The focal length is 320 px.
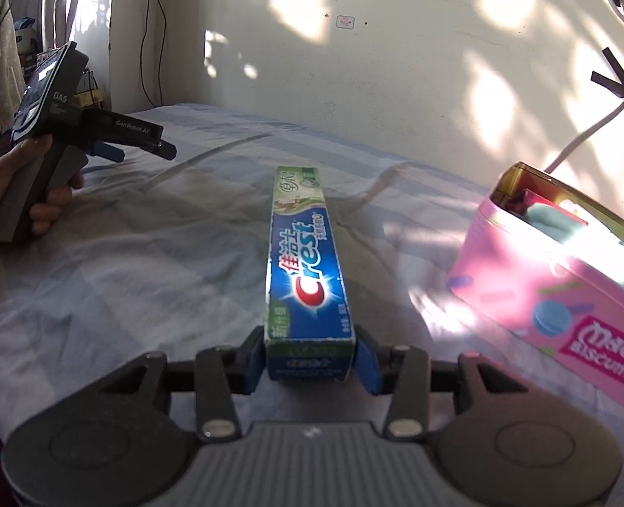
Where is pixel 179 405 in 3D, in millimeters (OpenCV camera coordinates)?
(-57, 65, 116)

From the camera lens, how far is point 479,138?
430 mm

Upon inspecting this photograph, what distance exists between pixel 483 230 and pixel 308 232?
0.361 ft

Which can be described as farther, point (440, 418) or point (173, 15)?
point (173, 15)

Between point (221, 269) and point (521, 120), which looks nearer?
point (221, 269)

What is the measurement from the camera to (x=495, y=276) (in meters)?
0.179

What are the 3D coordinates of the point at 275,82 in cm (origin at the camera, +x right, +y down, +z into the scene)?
(-7.3, -34.4, 57.0)

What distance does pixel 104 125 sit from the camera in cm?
23.0

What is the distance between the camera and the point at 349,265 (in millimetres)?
224

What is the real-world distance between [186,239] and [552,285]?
10.10 inches

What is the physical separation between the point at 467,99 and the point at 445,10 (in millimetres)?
155

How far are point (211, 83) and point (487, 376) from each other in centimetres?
77.8

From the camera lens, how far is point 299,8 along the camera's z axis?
18.15 inches

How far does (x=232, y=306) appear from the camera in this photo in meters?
0.183

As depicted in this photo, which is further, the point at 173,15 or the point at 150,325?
the point at 173,15

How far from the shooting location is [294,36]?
0.499 meters

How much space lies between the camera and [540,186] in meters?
0.363
